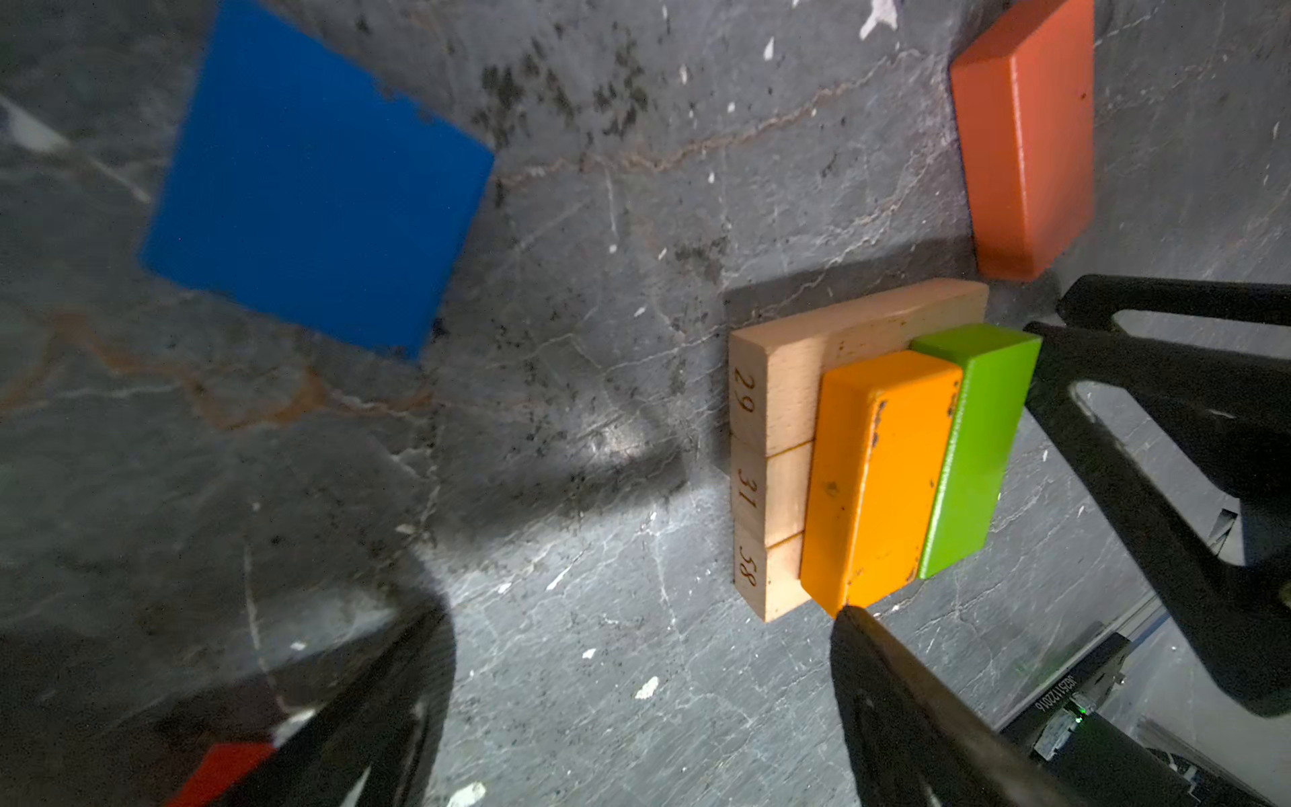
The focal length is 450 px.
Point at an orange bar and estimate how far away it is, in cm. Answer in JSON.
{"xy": [885, 415], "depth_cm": 9.3}
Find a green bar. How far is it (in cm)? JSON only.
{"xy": [992, 351], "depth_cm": 10.2}
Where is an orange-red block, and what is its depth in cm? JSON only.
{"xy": [1024, 74], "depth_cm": 10.1}
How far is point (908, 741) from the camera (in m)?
0.064
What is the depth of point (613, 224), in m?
0.085
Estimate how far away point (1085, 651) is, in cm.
34.1
